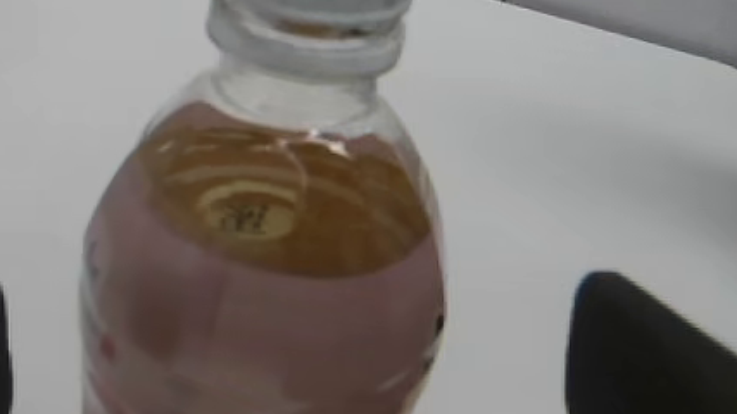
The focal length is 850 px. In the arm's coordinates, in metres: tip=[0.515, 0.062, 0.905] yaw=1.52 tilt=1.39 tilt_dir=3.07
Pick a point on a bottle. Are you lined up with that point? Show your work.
Bottle: at (263, 342)
Going straight down, the gripper lands at: (289, 337)
Gap right in the picture ≈ -0.005 m
Gap up in the picture ≈ -0.007 m
Picture right, in the arm's axes = (cos(yaw), sin(yaw)) = (cos(1.52), sin(1.52)) = (0.051, 0.999)
Picture up, in the arm's axes = (-sin(yaw), cos(yaw)) = (-0.999, 0.051)
Move = gap right × picture right + gap up × picture up = -0.005 × (0.051, 0.999) + (-0.007) × (-0.999, 0.051) = (0.007, -0.005) m
Target = tip + move = (0.515, 0.062) + (0.007, -0.005) = (0.522, 0.057) m
Distance to move = √(0.007² + (-0.005)²) = 0.009 m
Lined up (within 0.02 m)? 0.009 < 0.02, so yes
